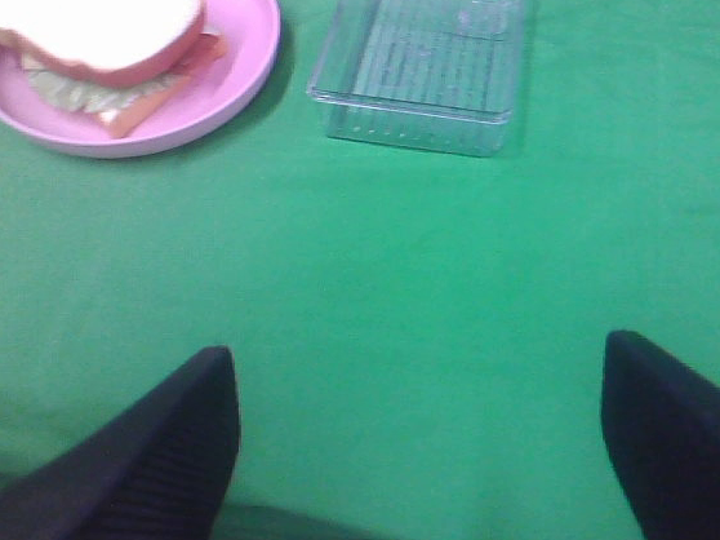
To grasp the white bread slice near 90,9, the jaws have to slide left.
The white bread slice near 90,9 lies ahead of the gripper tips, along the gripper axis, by 37 centimetres.
